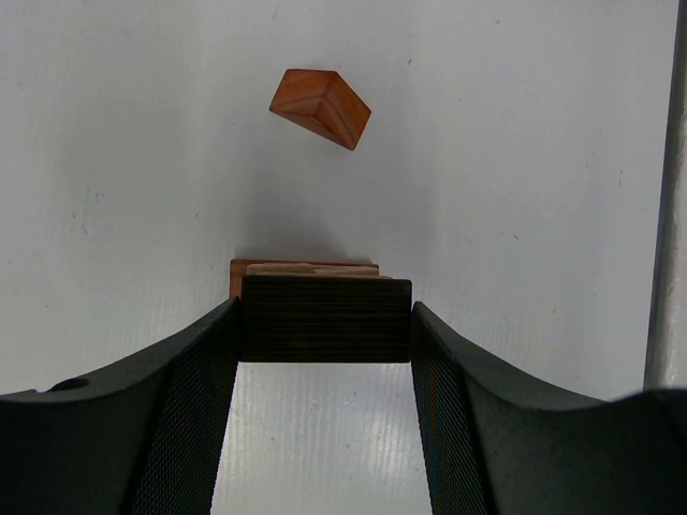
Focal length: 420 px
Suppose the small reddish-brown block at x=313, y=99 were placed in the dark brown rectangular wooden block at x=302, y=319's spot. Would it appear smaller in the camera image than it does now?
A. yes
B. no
B. no
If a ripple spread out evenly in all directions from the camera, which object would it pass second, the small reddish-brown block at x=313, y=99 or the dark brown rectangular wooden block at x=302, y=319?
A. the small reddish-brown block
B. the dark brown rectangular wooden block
A. the small reddish-brown block
